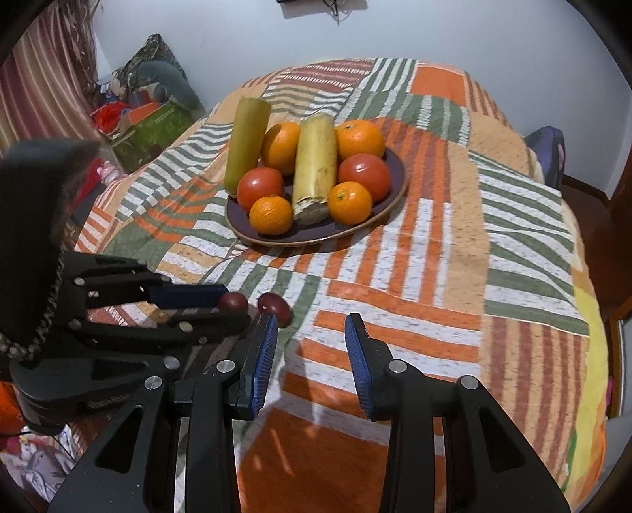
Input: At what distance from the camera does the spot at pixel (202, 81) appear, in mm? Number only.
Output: 1131
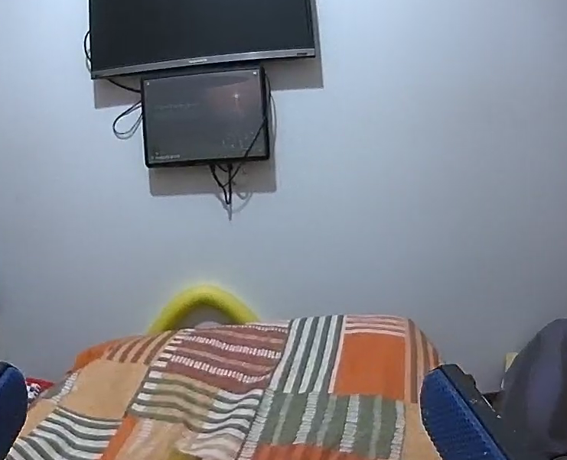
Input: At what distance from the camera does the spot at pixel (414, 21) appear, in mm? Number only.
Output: 1420
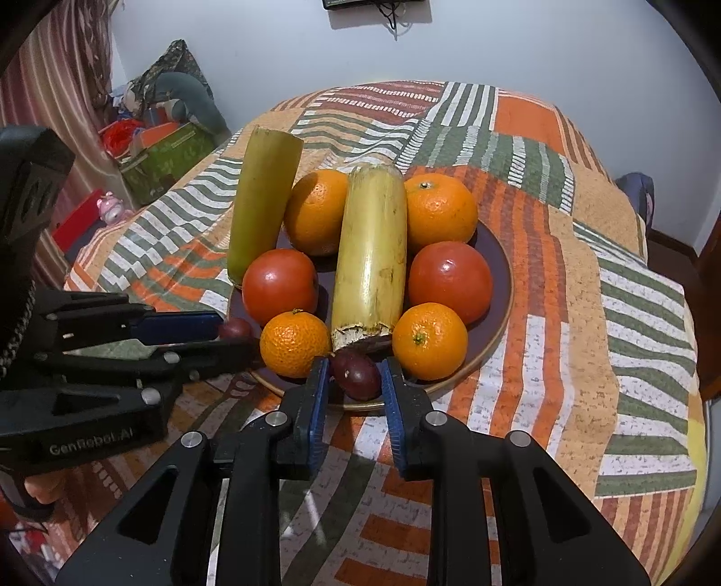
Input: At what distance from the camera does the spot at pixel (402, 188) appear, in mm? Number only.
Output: 157
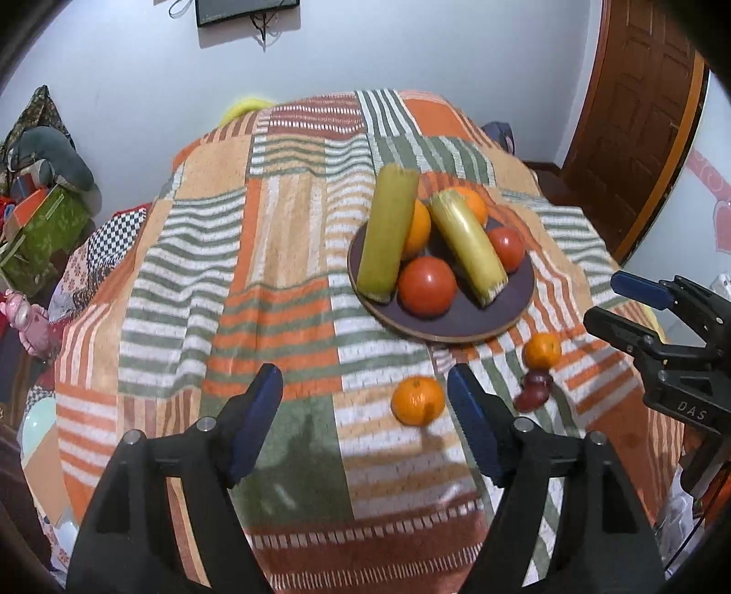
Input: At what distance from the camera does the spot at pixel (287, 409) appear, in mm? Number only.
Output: 198
